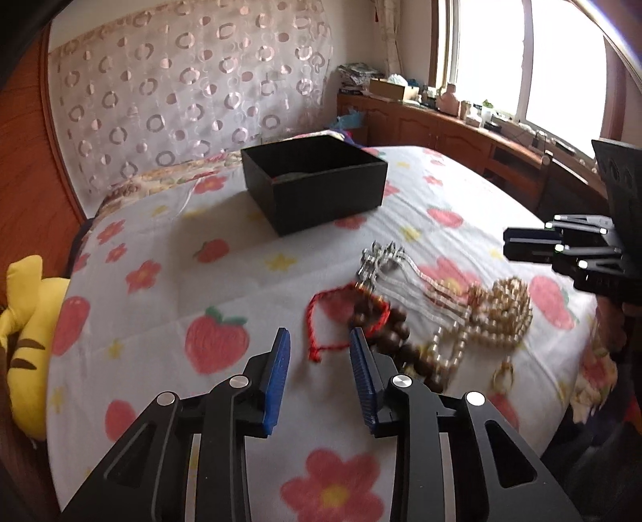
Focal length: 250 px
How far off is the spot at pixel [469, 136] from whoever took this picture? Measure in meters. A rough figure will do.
1.06 m
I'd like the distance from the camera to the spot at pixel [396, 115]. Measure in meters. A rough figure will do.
1.46 m
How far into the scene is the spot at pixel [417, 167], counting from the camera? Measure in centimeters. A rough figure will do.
38 cm
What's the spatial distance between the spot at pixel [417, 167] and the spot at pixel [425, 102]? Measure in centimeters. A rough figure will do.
165 cm
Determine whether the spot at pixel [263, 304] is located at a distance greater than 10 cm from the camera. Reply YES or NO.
YES
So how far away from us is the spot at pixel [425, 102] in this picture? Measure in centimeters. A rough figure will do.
142 cm
